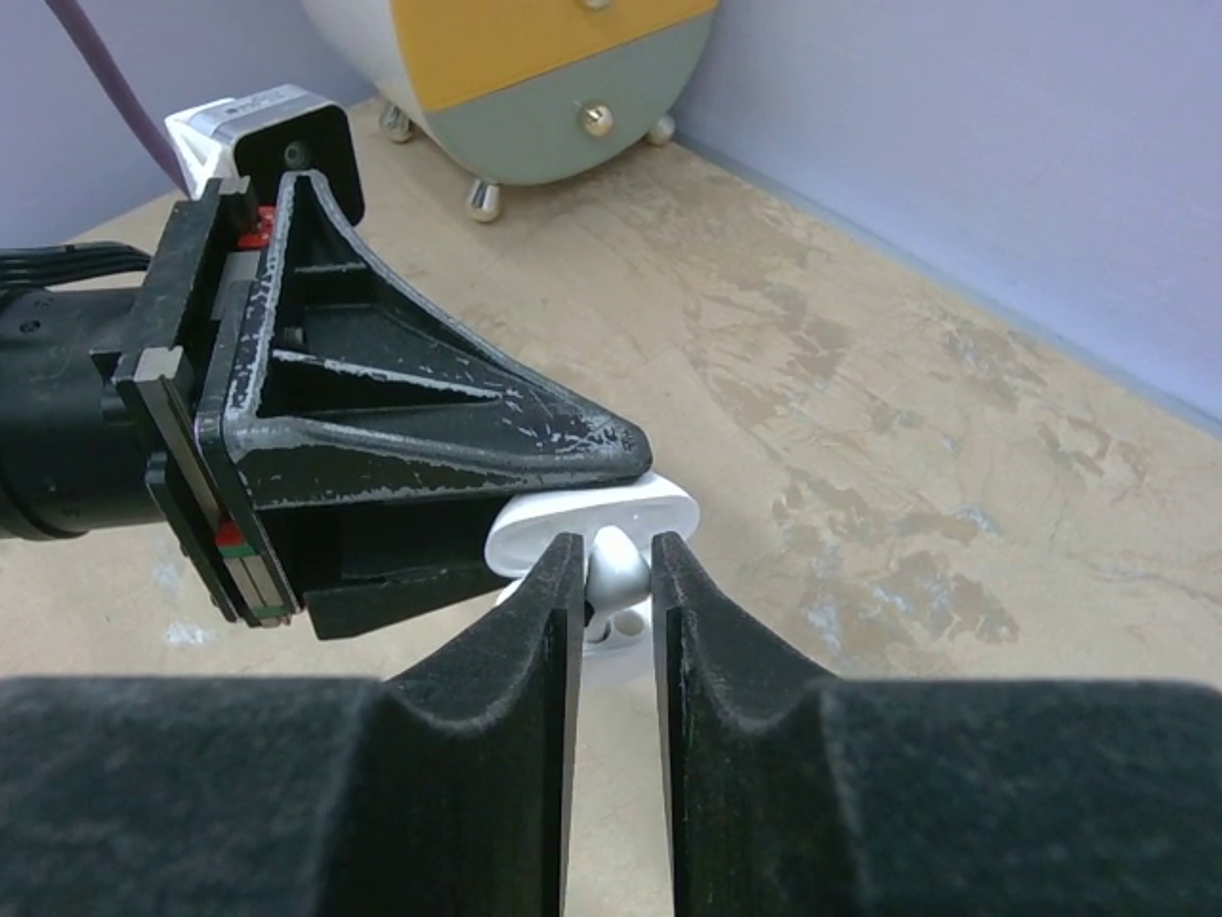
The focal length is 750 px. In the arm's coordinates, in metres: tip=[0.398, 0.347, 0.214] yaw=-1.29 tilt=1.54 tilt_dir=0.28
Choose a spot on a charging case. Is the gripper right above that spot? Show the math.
Charging case: pixel (589, 518)
Where the gripper would land: (625, 796)
Gap right in the image ~ -0.005 m
Gap up in the image ~ 0.010 m
Image right, in the arm's axes = (cos(yaw), sin(yaw)) = (cos(-1.29), sin(-1.29)) = (0.277, -0.961)
Image up, in the arm's axes = (-sin(yaw), cos(yaw)) = (0.961, 0.277)
Move = gap right * image right + gap up * image up = -0.005 * (0.277, -0.961) + 0.010 * (0.961, 0.277) = (0.008, 0.008) m
Target = tip + move = (0.398, 0.347) + (0.008, 0.008) = (0.406, 0.355) m
Length of the move = sqrt(0.008**2 + 0.008**2) = 0.011 m
Lined up (within 0.02 m)? 0.011 < 0.02, so yes
